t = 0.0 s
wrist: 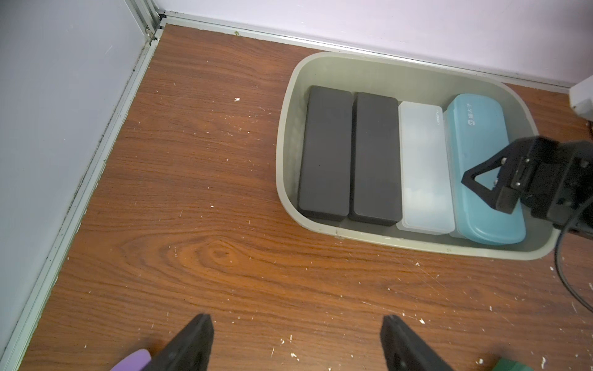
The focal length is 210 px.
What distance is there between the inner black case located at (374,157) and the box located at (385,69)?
Straight line: 13 cm.
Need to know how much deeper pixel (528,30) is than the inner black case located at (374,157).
Around 7 cm, I think.
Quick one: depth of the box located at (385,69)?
I'd estimate 32 cm.
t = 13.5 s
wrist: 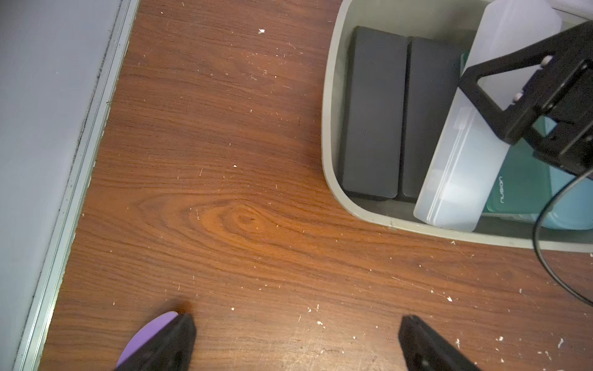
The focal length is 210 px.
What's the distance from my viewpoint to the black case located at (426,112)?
26 cm from the camera.
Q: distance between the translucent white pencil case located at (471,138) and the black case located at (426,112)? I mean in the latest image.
approx 8 cm
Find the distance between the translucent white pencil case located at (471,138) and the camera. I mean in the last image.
Around 19 cm.
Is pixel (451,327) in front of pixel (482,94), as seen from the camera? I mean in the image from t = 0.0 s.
yes
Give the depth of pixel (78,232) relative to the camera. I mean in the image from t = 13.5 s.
25 cm, roughly.
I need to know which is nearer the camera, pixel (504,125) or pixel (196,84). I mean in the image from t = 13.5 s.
The nearer one is pixel (504,125).
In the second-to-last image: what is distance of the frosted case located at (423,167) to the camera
It's roughly 30 cm from the lens.
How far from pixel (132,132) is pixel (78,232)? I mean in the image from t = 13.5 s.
Roughly 13 cm in a straight line.
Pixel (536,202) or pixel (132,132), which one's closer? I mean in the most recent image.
Closer: pixel (536,202)
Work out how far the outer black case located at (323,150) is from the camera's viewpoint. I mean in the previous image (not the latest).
The camera is 30 cm from the outer black case located at (323,150).
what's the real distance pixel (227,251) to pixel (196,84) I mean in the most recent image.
About 21 cm apart.
